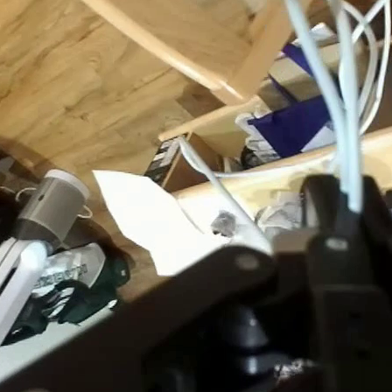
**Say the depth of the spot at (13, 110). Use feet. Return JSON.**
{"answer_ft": 8.5}

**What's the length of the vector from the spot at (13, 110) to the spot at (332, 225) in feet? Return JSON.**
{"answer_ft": 8.5}

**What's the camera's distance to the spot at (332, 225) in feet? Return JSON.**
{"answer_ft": 0.5}

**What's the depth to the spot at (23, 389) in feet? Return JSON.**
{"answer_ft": 0.3}

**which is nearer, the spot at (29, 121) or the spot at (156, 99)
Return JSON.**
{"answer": "spot at (156, 99)"}

